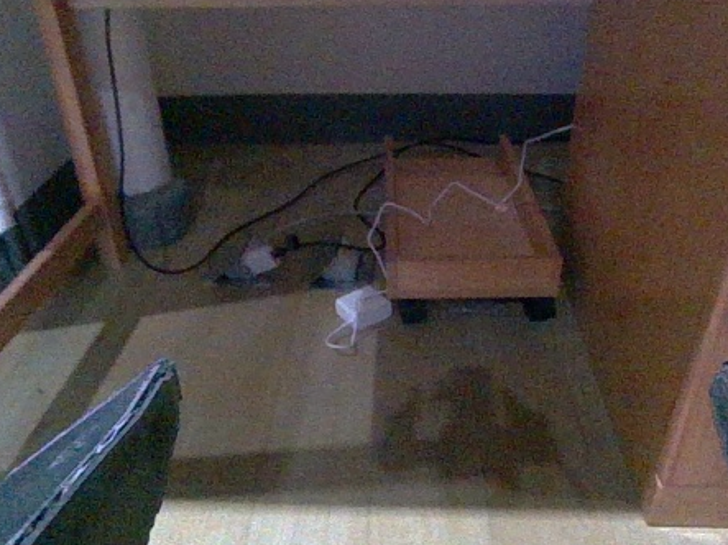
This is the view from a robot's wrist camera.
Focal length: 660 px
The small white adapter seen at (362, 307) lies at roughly 0.964 m from the camera.
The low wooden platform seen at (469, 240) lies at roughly 1.043 m from the camera.
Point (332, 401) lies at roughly 0.847 m from the camera.
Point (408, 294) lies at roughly 0.949 m from the camera.
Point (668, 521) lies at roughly 0.680 m from the camera.
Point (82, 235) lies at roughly 1.034 m from the camera.
